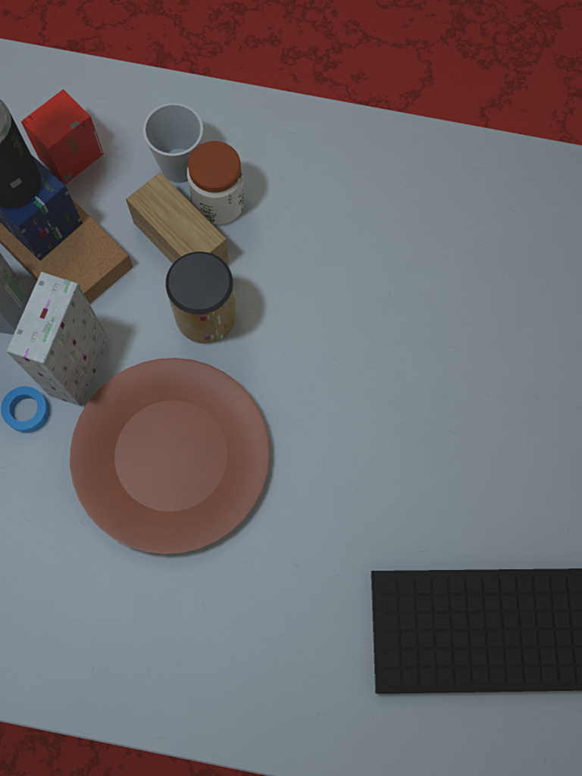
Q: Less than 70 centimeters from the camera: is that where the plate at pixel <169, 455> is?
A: No.
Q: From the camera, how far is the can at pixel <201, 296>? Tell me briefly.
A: Looks like 92.0 centimeters.
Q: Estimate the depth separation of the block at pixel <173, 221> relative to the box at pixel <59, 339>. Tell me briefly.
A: Approximately 14.2 centimeters.
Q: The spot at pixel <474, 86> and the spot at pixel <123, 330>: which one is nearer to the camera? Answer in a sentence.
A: The spot at pixel <123, 330> is the nearer one.
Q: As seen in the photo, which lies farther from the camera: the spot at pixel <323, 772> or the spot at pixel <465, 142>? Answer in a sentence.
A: The spot at pixel <465, 142> is the farther one.
